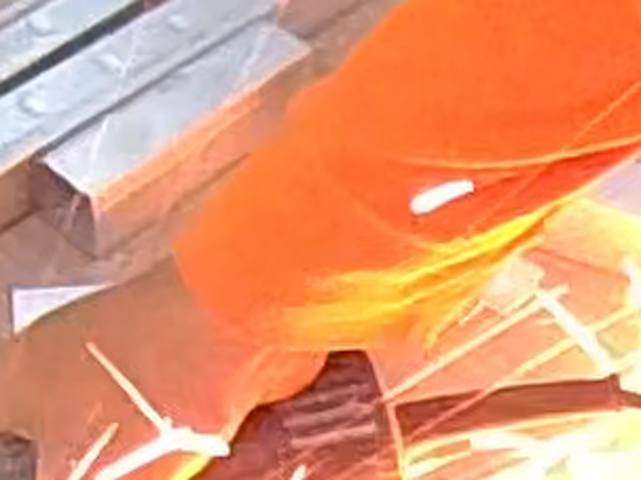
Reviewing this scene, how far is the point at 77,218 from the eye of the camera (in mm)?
665

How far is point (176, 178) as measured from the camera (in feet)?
2.240

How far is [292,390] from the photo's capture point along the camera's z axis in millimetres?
452

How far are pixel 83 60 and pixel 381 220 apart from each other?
1.121 feet

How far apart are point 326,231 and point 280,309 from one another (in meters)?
0.028

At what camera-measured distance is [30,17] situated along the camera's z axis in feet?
2.350

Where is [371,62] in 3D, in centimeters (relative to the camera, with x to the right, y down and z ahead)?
(1.3, -4.7, 40.2)

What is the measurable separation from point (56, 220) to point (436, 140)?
309 mm

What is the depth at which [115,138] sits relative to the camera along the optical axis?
2.214 feet

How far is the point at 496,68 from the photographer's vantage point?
0.384 metres

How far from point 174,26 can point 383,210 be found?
35.3 cm

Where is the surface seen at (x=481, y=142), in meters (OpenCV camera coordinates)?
(0.041, -0.025, 0.388)

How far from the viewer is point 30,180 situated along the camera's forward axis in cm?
65.0

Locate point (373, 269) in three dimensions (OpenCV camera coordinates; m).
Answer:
(0.014, 0.008, 0.412)

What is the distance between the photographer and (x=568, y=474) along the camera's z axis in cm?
56.6

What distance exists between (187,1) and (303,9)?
0.058 metres

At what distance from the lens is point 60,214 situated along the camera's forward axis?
0.661 metres

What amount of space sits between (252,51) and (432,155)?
347 mm
